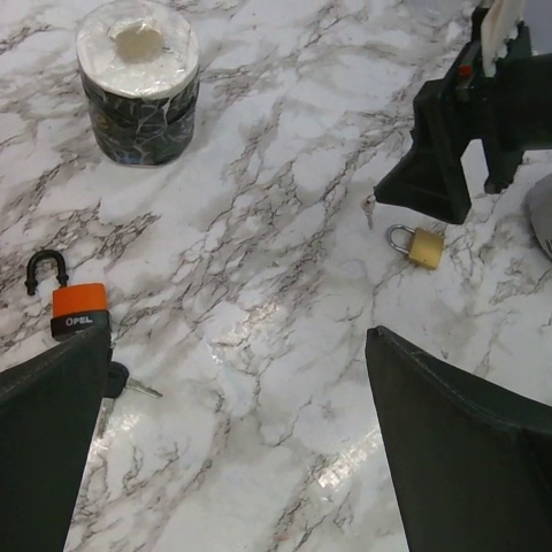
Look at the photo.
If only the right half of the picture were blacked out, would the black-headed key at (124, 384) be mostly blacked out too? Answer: no
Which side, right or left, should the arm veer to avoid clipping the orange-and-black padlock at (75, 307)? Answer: right
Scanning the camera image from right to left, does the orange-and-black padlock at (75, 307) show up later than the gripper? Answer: yes
